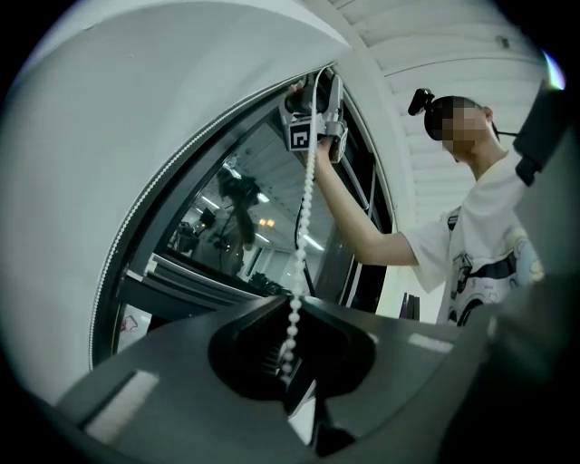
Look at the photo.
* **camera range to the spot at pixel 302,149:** 8.9 inches
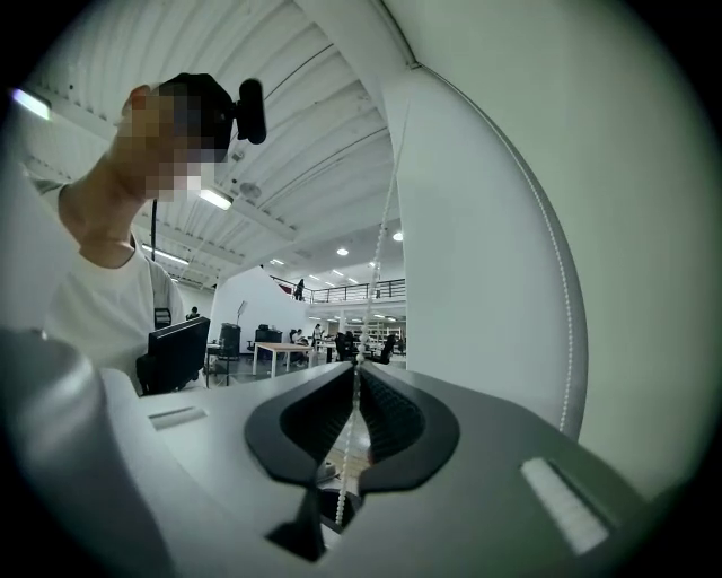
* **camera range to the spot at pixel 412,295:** 8.2 inches
